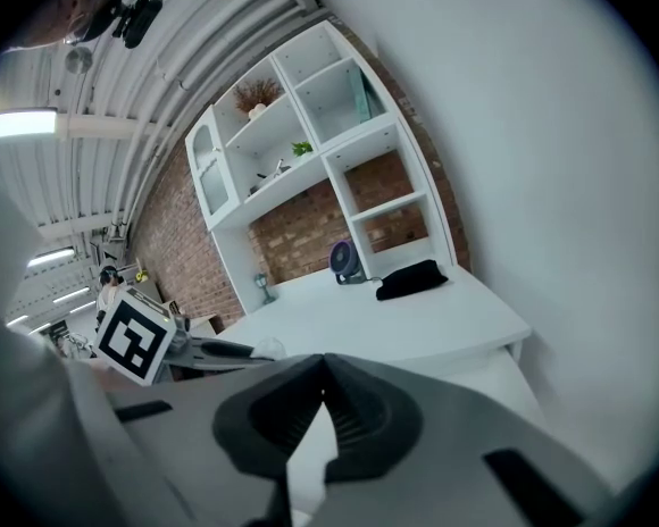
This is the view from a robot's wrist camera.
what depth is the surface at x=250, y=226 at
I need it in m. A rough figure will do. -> 1.08 metres.
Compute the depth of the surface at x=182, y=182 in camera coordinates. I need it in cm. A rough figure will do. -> 124 centimetres.
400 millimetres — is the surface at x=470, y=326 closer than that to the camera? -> Yes.
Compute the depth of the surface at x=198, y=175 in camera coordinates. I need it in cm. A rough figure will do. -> 74 centimetres.
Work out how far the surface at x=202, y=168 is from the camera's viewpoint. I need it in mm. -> 717 millimetres.
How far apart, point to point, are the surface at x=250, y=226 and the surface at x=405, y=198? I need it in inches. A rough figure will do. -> 38 inches.
